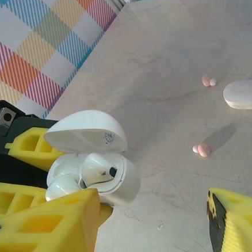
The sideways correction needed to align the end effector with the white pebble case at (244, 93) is 0.13 meters right.
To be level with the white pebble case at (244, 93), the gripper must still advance 0.24 meters.
